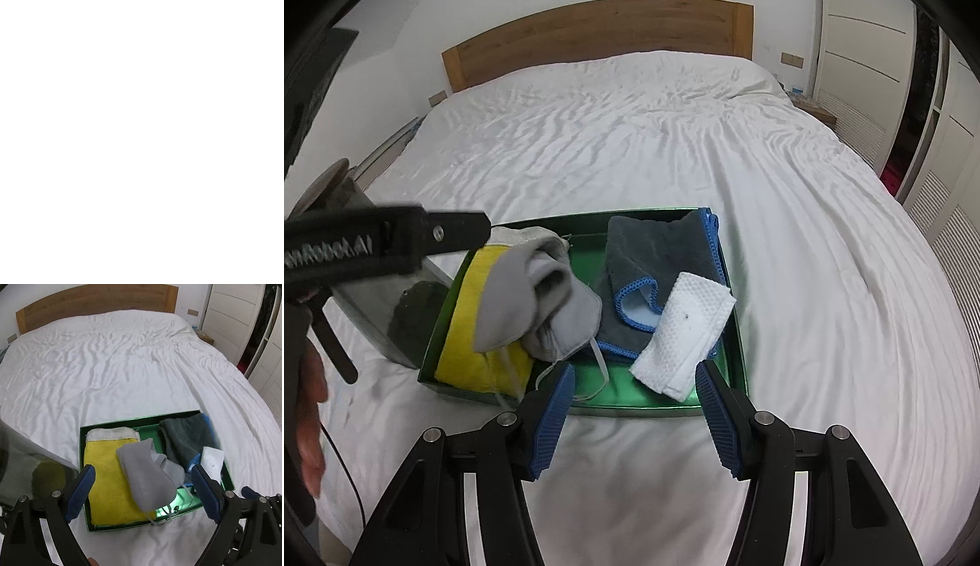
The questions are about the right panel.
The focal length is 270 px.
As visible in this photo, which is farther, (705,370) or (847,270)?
(847,270)

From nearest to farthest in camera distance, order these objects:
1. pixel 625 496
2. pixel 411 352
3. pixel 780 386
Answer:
pixel 625 496, pixel 780 386, pixel 411 352

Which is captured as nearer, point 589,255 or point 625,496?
point 625,496

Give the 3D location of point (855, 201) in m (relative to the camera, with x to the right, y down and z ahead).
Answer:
(0.351, -0.134, 0.309)

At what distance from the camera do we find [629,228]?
0.827ft

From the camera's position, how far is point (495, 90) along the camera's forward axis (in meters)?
0.84

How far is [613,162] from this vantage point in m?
0.41

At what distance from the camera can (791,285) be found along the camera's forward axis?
0.775 ft

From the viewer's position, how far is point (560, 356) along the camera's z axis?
19.5 cm

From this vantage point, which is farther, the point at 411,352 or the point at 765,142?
the point at 765,142

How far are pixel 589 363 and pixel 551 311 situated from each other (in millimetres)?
58

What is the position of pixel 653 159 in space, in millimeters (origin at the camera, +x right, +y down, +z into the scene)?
(33, -196, 403)

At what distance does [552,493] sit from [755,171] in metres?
0.46

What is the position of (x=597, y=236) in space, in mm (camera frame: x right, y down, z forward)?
(-38, -53, 303)

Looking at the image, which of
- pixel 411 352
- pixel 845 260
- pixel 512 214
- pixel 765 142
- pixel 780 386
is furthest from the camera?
pixel 765 142

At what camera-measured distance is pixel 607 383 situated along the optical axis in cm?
20.4

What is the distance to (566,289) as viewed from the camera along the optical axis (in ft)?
0.64

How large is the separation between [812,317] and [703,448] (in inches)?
5.98

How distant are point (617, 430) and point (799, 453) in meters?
0.15

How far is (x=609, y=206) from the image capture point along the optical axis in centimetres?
33.7

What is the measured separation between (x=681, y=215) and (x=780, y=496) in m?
0.26

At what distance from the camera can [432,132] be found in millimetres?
803

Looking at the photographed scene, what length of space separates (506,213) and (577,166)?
0.454 ft
